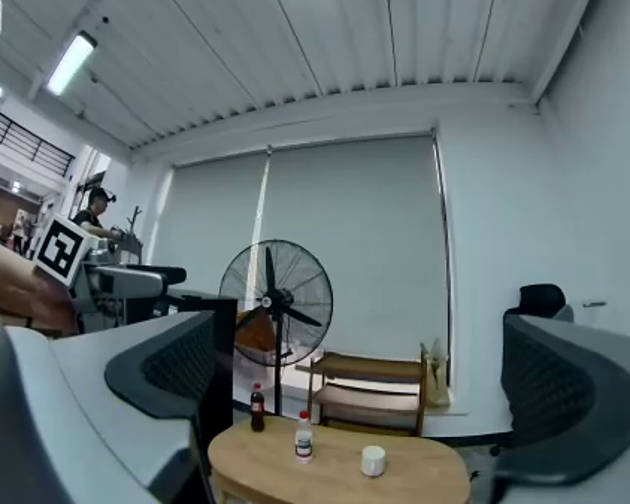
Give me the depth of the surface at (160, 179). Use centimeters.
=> 290.4 cm
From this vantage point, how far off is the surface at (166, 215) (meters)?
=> 2.889 m
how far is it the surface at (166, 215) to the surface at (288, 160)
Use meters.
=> 1.932 m
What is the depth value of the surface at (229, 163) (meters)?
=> 2.602 m
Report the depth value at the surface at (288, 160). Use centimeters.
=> 226.8 cm
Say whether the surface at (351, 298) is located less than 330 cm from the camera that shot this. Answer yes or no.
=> yes
